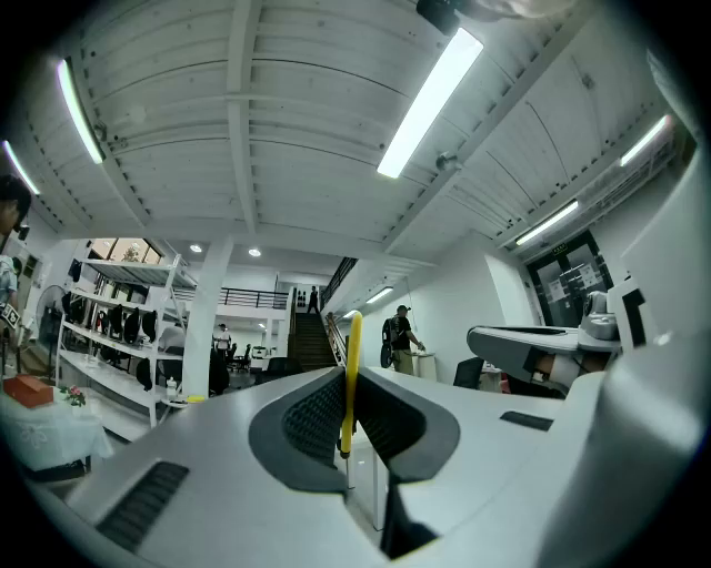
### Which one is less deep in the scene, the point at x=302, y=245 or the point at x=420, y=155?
the point at x=420, y=155

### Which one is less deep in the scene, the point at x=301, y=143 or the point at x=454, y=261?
the point at x=301, y=143

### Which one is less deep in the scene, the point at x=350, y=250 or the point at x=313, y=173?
the point at x=313, y=173

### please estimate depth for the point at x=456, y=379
around 1.45 m

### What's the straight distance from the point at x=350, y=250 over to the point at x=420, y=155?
around 1.56 m

